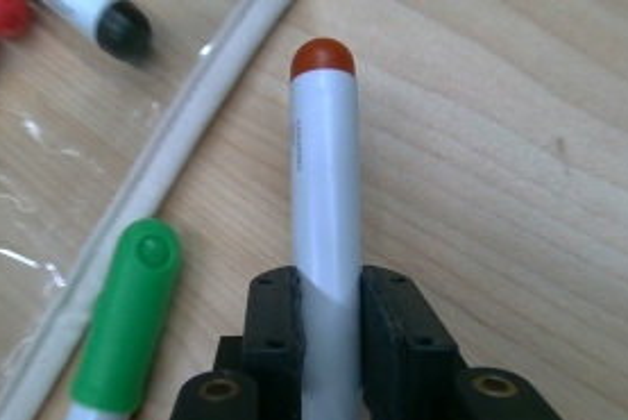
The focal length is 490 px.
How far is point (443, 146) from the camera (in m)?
0.13
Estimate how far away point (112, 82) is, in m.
0.14
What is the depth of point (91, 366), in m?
0.12
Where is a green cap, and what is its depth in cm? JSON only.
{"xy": [132, 303], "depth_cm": 11.9}
